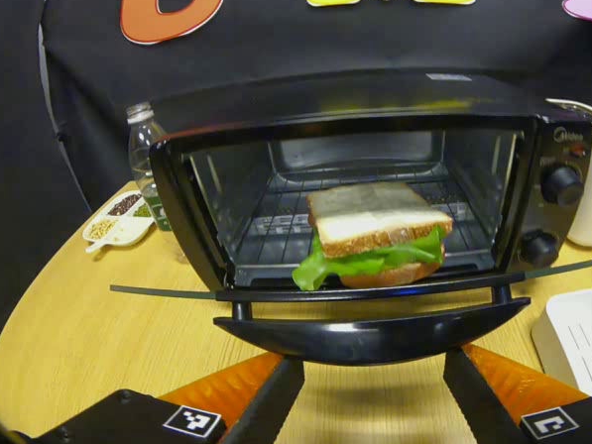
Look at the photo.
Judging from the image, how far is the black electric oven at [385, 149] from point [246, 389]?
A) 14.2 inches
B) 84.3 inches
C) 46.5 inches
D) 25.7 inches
A
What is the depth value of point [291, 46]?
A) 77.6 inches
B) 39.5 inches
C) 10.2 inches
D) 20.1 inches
D
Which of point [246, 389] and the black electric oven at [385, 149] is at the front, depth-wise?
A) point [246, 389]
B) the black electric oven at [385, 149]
A
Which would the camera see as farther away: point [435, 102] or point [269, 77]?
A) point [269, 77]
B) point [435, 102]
A
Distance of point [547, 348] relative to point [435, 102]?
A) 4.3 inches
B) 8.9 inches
B
